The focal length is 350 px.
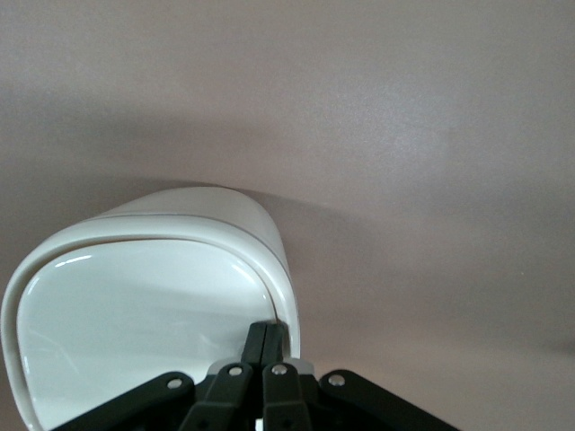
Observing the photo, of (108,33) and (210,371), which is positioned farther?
(108,33)

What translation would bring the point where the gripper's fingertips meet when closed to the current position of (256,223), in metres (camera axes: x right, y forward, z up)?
(-0.013, 0.073, 0.049)

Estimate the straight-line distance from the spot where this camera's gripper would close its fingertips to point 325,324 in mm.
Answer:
164

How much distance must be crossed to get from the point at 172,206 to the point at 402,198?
0.18m

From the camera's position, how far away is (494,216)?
291 millimetres

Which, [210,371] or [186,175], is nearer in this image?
[210,371]

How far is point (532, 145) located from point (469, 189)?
6.0cm

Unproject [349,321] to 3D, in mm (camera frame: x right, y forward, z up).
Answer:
(51, 309, -95)

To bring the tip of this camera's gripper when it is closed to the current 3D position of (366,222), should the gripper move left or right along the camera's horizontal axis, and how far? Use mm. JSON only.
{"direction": "right", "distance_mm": 71}

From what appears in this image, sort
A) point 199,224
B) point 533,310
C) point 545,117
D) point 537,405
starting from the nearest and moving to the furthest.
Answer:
1. point 199,224
2. point 545,117
3. point 533,310
4. point 537,405

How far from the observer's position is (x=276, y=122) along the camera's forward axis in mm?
262

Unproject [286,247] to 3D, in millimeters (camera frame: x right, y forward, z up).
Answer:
(-4, 287, -26)

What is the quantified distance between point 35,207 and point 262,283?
22.6cm

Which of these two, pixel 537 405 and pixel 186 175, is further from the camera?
pixel 537 405

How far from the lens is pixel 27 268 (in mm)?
143

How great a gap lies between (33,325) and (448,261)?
29.0cm

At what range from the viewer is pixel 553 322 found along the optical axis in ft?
1.05

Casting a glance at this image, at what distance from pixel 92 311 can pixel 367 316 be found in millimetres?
227

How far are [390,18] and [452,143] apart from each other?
0.10 m

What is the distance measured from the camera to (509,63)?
0.853 feet

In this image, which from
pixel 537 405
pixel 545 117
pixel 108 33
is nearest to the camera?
pixel 108 33

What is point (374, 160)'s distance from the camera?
27.3 cm

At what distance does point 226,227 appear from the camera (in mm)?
148

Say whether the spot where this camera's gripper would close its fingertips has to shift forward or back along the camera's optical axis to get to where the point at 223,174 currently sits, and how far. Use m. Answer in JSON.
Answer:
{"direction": "forward", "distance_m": 0.114}

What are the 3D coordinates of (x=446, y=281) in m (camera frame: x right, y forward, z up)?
(0.136, 0.304, -0.058)

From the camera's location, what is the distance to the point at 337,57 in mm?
252

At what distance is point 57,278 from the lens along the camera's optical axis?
5.60 inches
